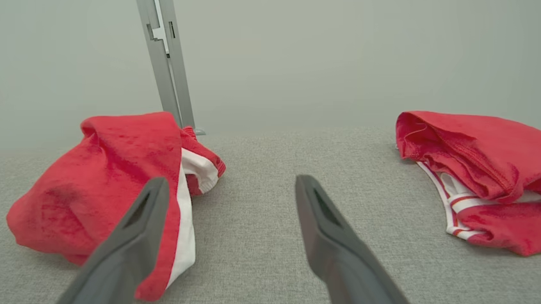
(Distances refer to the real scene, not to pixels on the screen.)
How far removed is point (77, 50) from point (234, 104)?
15.65 inches

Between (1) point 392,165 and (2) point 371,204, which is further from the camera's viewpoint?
(1) point 392,165

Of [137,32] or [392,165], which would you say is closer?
[392,165]

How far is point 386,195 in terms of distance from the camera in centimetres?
31.7

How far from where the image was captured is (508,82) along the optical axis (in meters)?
0.786

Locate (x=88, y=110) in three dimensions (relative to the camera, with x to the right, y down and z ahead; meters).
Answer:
(-0.470, -0.109, 0.763)

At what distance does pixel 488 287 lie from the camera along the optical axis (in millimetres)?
230

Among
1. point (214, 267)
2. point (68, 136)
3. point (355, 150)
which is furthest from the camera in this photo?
point (68, 136)

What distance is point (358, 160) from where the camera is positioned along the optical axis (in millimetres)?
377

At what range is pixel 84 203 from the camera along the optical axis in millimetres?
199

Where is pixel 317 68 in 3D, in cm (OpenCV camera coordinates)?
(10.4, -18.9, 74.7)

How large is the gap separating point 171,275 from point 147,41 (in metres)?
0.635

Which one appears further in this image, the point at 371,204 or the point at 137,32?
the point at 137,32

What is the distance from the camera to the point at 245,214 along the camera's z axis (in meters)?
0.294

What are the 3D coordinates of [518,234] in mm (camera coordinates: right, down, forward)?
(184, 62, 260)

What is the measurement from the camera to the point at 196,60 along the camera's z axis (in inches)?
28.60

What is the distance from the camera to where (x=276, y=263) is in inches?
9.64

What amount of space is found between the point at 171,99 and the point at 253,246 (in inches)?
23.50

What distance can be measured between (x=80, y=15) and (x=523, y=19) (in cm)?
94.6

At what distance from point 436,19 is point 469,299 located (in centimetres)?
65.1

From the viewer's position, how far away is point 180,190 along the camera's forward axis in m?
0.232

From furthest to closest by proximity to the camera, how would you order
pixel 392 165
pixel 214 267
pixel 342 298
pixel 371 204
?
pixel 392 165
pixel 371 204
pixel 214 267
pixel 342 298

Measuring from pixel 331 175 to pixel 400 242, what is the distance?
0.104m
